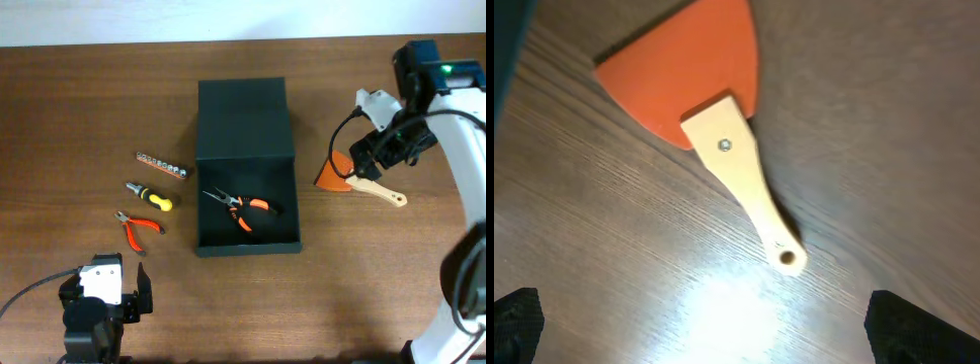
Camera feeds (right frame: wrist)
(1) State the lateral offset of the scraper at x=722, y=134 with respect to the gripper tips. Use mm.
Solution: 10 millimetres right
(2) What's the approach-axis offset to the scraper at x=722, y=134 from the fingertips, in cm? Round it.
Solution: approximately 12 centimetres
